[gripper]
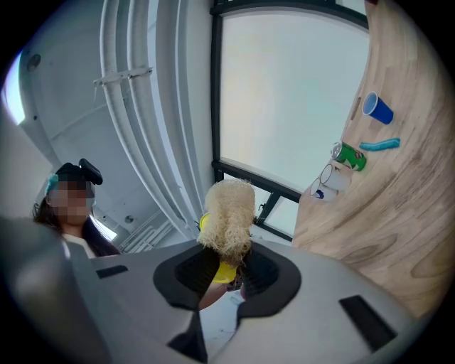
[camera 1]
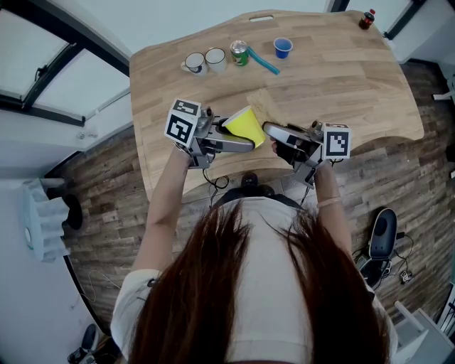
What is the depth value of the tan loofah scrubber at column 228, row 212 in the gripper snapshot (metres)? 0.101 m
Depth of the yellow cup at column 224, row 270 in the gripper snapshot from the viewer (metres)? 0.100 m
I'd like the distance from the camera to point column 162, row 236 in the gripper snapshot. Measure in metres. 2.294 m
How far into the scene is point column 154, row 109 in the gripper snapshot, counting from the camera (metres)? 0.664 m
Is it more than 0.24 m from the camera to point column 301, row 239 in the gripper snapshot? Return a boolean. true
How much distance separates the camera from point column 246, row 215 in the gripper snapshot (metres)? 0.101 m
